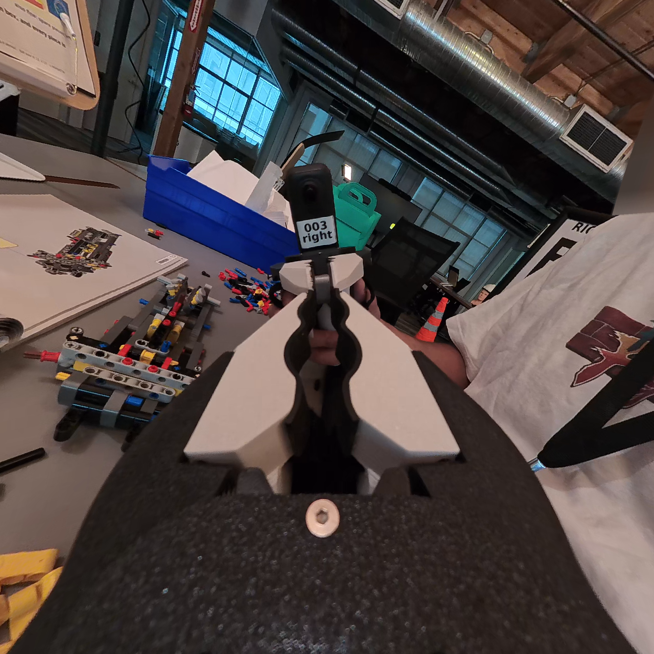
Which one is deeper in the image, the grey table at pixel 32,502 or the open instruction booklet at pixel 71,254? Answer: the open instruction booklet
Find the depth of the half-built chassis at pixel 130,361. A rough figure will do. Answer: 19 cm
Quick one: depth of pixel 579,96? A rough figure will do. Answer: 328 cm
